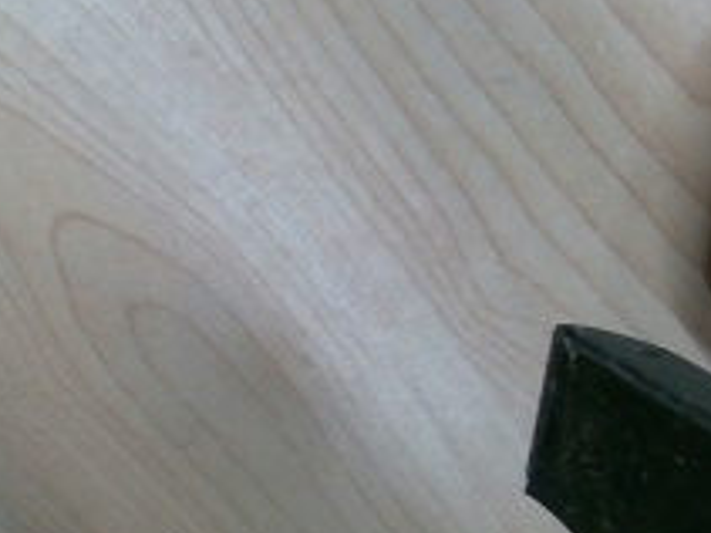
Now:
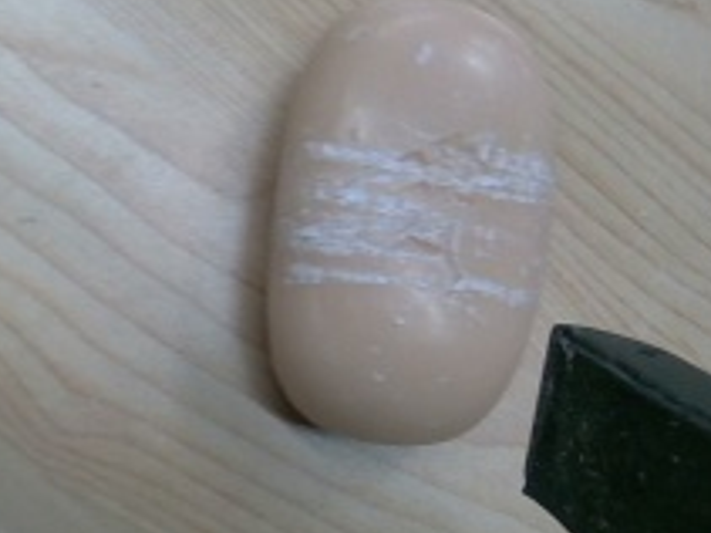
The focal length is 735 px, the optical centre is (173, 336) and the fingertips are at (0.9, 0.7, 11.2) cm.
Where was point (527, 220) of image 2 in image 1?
out of view
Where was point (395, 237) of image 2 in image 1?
out of view
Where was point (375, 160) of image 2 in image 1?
out of view
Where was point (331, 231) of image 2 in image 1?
out of view
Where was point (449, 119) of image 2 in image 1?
out of view
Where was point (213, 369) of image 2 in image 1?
[646, 277]
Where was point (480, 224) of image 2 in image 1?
out of view
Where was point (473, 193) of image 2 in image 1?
out of view
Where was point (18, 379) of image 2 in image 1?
[457, 242]
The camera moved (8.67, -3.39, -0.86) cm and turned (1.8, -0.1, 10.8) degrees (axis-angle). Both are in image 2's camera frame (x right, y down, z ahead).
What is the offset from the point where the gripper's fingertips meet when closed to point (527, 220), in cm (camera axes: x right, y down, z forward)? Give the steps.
Match in image 1: out of view, so can't triangulate
Depth ≈ 14.3 cm
Right of the camera = (x − centre x) × depth / focal length = (527 − 173) × 14.3 / 735 = 6.9 cm
Down from the camera = (y − centre y) × depth / focal length = (220 − 336) × 14.3 / 735 = -2.3 cm
Offset = (right, down, depth) − fingertips = (6.9, -2.3, 14.3) − (0.9, 0.7, 11.2) = (6.0, -3.0, 3.1) cm
Between the fingers? no
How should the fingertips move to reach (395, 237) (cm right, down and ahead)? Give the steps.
Match in image 1: out of view, so can't triangulate
Depth ≈ 13.9 cm
Right of the camera = (x − centre x) × depth / focal length = (395 − 173) × 13.9 / 735 = 4.2 cm
Down from the camera = (y − centre y) × depth / focal length = (237 − 336) × 13.9 / 735 = -1.9 cm
Offset = (right, down, depth) − fingertips = (4.2, -1.9, 13.9) − (0.9, 0.7, 11.2) = (3.3, -2.6, 2.7) cm
Between the fingers? no
